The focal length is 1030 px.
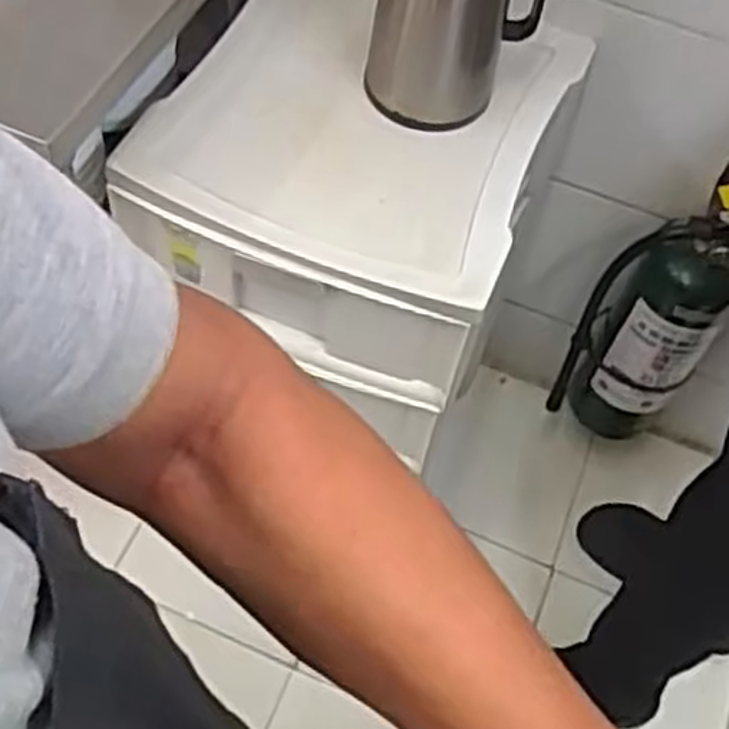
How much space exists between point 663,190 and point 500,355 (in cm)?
46.9

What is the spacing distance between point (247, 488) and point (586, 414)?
1.297 m

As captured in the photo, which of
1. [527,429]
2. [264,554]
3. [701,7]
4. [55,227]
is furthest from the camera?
[527,429]

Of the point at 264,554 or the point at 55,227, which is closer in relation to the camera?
the point at 55,227

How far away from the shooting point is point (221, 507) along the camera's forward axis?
15.08 inches

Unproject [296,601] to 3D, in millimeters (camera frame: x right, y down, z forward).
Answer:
(-25, 86, 383)

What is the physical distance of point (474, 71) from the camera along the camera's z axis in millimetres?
1035

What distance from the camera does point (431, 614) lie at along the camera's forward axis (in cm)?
36.7

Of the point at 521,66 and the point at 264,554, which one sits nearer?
the point at 264,554

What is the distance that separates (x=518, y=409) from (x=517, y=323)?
0.487ft

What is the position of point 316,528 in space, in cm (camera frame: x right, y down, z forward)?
(-1.7, 5.8, 37.3)

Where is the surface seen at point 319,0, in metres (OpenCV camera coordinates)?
(-0.051, -0.409, 1.124)

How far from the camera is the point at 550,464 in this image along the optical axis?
166.6 cm

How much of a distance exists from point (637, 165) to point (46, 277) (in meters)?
1.142

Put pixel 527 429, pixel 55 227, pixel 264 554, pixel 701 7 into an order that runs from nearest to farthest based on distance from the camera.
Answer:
1. pixel 55 227
2. pixel 264 554
3. pixel 701 7
4. pixel 527 429

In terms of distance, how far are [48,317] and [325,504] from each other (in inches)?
4.83

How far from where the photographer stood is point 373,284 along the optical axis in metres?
0.985

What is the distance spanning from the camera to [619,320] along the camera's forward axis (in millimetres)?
1404

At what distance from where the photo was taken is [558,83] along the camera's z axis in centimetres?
114.6

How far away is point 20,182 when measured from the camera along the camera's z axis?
309 mm

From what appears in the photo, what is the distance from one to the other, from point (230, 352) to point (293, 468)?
5.1cm

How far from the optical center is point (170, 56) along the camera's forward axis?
4.160ft
